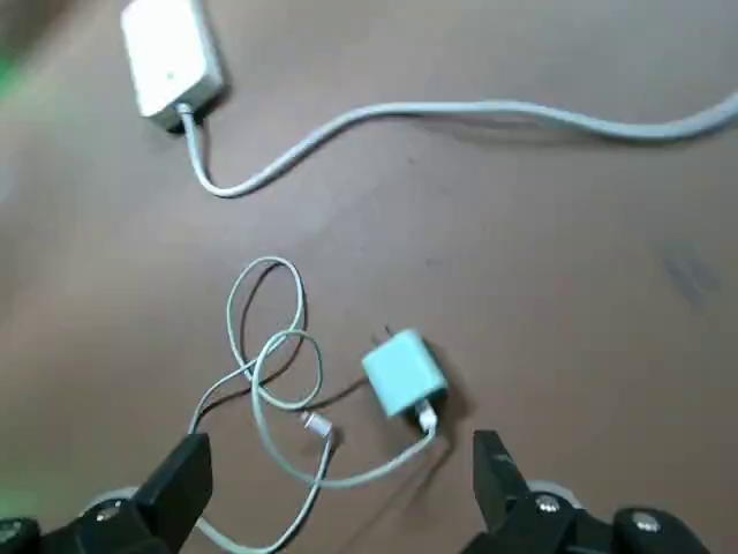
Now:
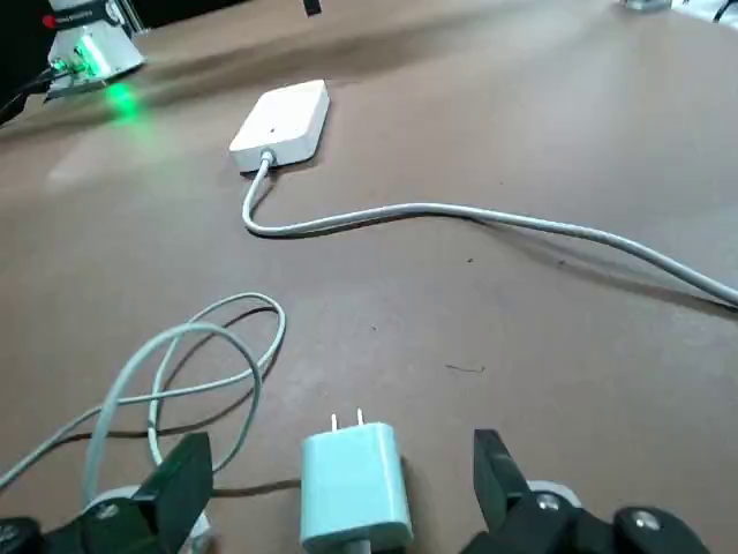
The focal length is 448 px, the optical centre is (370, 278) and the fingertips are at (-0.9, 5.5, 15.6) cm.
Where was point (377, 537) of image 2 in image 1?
[429, 394]
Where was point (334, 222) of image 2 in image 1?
[284, 162]
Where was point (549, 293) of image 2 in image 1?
[480, 172]
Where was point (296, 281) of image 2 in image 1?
[281, 229]
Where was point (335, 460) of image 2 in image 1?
[387, 366]
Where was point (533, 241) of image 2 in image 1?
[453, 121]
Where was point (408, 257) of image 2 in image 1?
[359, 175]
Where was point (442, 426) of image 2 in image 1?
[441, 310]
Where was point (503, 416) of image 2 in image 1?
[481, 291]
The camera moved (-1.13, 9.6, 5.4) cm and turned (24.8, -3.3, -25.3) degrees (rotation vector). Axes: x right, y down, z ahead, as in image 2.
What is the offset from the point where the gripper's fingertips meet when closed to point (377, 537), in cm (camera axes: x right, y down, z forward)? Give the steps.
Same point in image 1: (429, 394)
Lens distortion: small
Corrected for the turn = (429, 394) rotated by (-24.8, 3.3, 25.3) degrees = (353, 666)
Disparity in y = 666 − 537 = 129 px
Pixels from centre = 666 − 278 = 388 px
Depth = (focal length × move down − pixels from centre × move ahead) / disparity = (448 × 9.6 − 388 × 5.4) / 129 = (4300.8 − 2095.2) / 129 = 2205.6 / 129 = 17.1 cm
Right of the camera = (x − centre x) × depth / focal length = (377 − 370) × 17.1 / 448 = 0.3 cm
Down from the camera = (y − centre y) × depth / focal length = (537 − 278) × 17.1 / 448 = 9.9 cm
From the fingertips = (right, down, depth) − fingertips = (0.3, 9.9, 17.1) − (-0.9, 5.5, 15.6) = (1.2, 4.4, 1.5) cm
Between the fingers? no
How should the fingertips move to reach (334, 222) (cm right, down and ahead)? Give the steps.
Same point in image 1: (284, 162)
Lens distortion: small
Corrected for the turn = (284, 162) rotated by (-24.8, 3.3, 25.3) degrees = (326, 334)
Disparity in y = 334 − 222 = 112 px
Pixels from centre = 334 − 278 = 56 px
Depth = (focal length × move down − pixels from centre × move ahead) / disparity = (448 × 9.6 − 56 × 5.4) / 112 = (4300.8 − 302.4) / 112 = 3998.4 / 112 = 35.7 cm
Right of the camera = (x − centre x) × depth / focal length = (334 − 370) × 35.7 / 448 = -2.9 cm
Down from the camera = (y − centre y) × depth / focal length = (222 − 278) × 35.7 / 448 = -4.5 cm
From the fingertips = (right, down, depth) − fingertips = (-2.9, -4.5, 35.7) − (-0.9, 5.5, 15.6) = (-2.0, -10.0, 20.1) cm
Between the fingers? no
